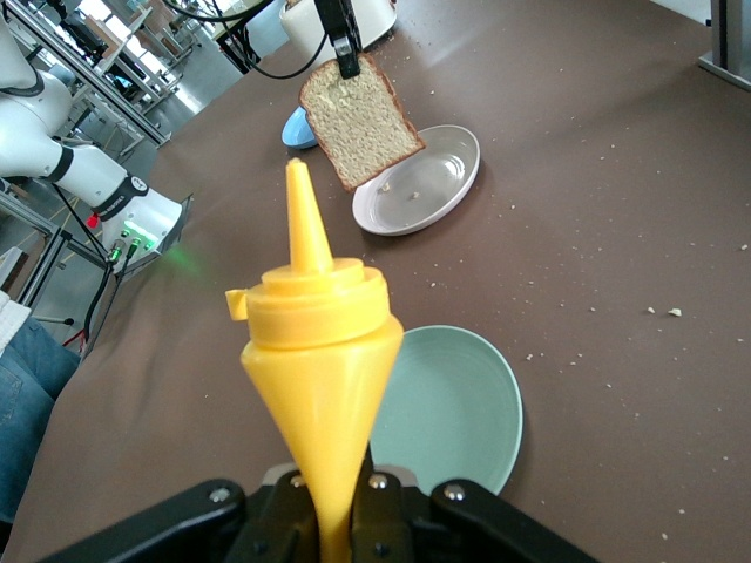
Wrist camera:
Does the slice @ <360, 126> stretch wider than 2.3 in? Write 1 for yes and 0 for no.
1
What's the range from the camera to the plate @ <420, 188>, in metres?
About 0.61 m
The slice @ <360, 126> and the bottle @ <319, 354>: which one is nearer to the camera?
The bottle
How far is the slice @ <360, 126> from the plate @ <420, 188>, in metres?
About 0.15 m
